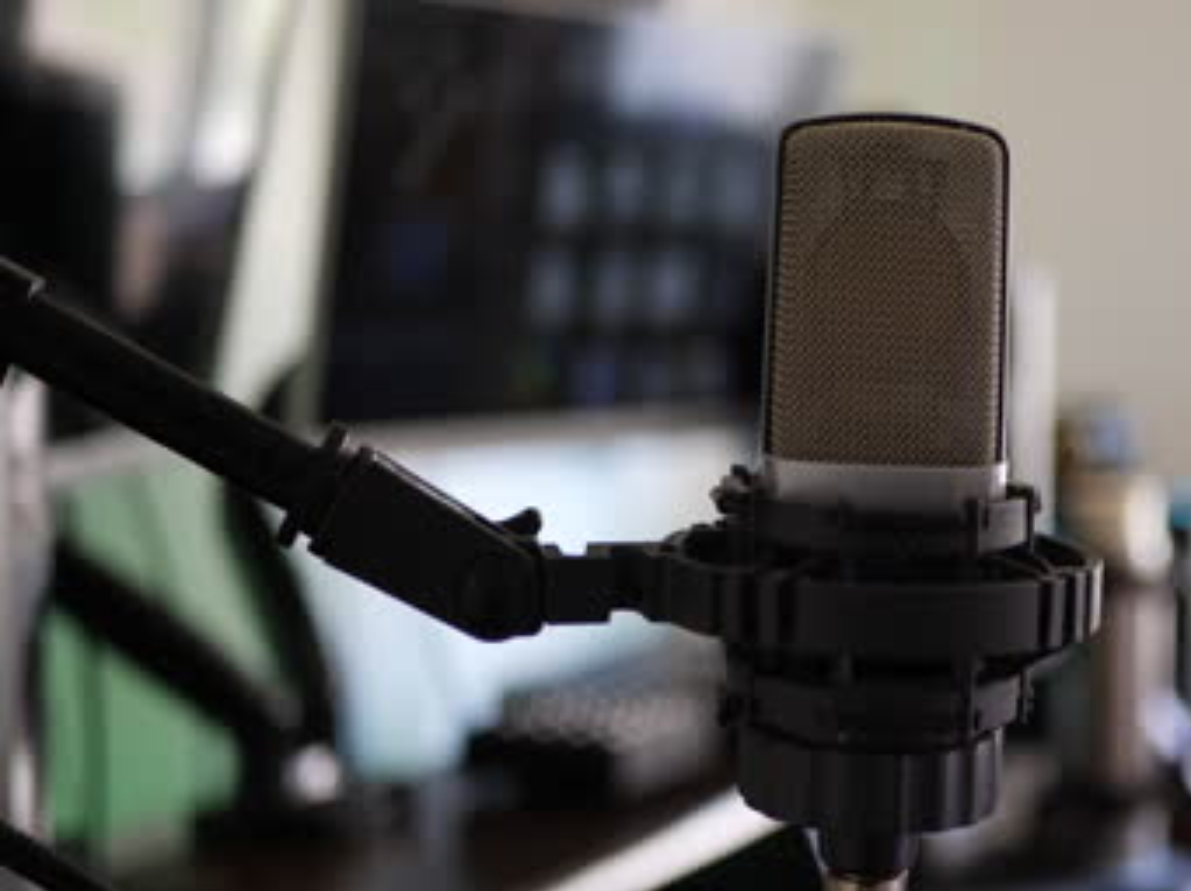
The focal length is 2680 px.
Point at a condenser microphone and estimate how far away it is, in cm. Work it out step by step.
Location: (888, 316)
Opposite edges: (881, 508), (895, 117)
Size in pixels = √((895 - 881)² + (508 - 117)²) = 391 px
Physical size ≈ 8.6 cm
Distance = focal length · physical size / size in pixels = 2680 · 8.6 / 391 = 58.9 cm
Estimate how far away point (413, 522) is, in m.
0.593
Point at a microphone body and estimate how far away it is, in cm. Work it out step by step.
Location: (885, 501)
Opposite edges: (878, 878), (899, 117)
Size in pixels = √((899 - 878)² + (878 - 117)²) = 761 px
Physical size ≈ 16.6 cm
Distance = focal length · physical size / size in pixels = 2680 · 16.6 / 761 = 58.5 cm
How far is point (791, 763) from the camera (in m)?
0.586
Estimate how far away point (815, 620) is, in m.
0.569
